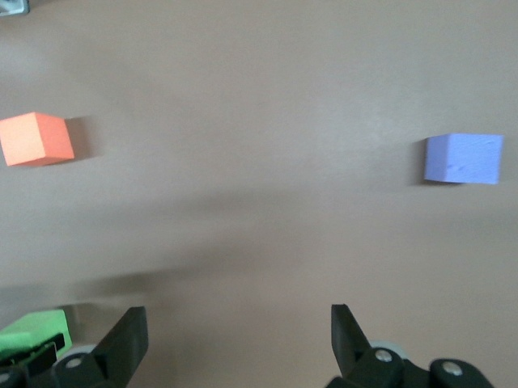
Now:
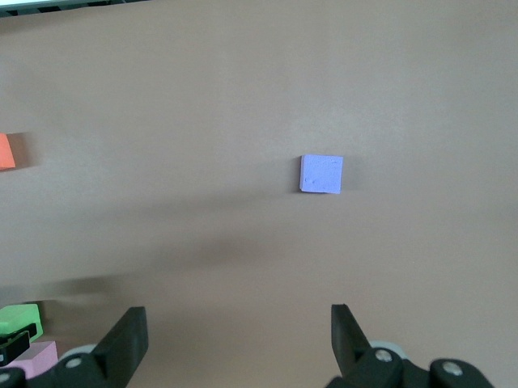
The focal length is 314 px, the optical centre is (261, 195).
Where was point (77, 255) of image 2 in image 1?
[145, 262]
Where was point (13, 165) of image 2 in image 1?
[72, 155]
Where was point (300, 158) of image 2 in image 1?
[428, 140]
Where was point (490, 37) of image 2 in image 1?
out of view
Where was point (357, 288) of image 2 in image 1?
[497, 306]
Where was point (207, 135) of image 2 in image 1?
[307, 114]
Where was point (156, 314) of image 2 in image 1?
[240, 335]
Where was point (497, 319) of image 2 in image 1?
out of view
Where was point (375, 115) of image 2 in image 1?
out of view
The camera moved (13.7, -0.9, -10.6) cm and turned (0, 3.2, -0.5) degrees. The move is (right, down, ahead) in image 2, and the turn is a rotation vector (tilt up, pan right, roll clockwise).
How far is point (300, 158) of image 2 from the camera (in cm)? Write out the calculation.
In image 1: (428, 140)
Lens distortion: small
With the camera's turn undone = (428, 140) rotated by (0, -3.2, 0.5) degrees = (407, 143)
Disparity in x = 407 - 300 = 107 px
Pixels from centre = 407 - 261 = 146 px
Depth = (focal length * move right - pixels from centre * move ahead) / disparity = (314 * 13.7 - 146 * (-10.6)) / 107 = (4301.8 - (-1547.6)) / 107 = 5849.4 / 107 = 54.7 cm
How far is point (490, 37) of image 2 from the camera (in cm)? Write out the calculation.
In image 1: out of view, so can't triangulate
Estimated depth ≈ 51.8 cm
